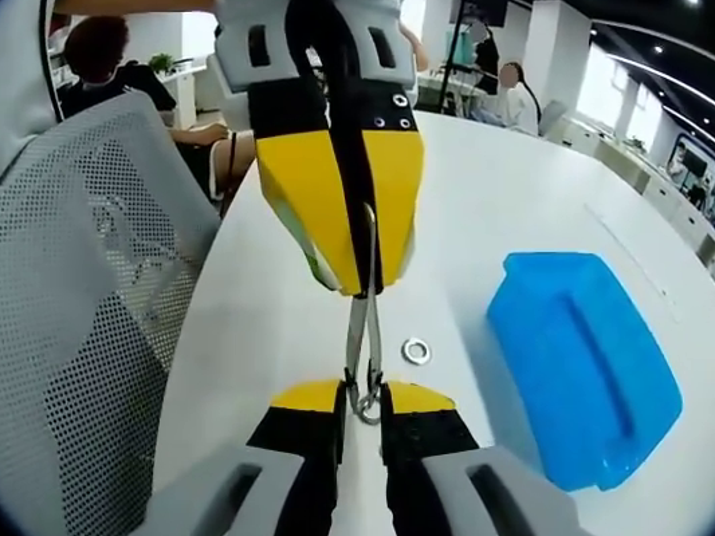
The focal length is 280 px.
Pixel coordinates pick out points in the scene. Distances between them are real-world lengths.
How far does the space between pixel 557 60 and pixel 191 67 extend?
5.162m

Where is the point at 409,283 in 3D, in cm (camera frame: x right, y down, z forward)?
(4.1, 1.2, 22.2)

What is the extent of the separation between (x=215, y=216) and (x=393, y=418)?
0.254 meters

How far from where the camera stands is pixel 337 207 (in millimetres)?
73

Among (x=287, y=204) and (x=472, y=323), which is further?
(x=472, y=323)

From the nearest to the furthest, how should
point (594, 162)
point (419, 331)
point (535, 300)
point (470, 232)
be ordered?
point (535, 300) → point (419, 331) → point (470, 232) → point (594, 162)

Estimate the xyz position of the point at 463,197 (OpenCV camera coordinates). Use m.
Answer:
(0.136, -0.090, 0.338)

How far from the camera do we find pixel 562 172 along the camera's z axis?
20.44 inches

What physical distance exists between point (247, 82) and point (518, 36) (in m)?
5.042

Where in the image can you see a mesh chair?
(70, 275)

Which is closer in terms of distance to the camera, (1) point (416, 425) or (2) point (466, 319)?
(1) point (416, 425)

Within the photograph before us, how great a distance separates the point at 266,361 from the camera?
0.162m

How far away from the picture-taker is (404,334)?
18.7cm

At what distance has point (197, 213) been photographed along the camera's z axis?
237 millimetres

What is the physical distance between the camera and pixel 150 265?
0.190 metres

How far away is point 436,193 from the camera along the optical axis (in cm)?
33.6

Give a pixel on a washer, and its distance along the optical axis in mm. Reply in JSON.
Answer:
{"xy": [416, 350], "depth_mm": 178}

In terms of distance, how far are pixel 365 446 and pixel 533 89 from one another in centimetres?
450.4

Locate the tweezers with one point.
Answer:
(364,343)

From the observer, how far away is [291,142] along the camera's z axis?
0.070m
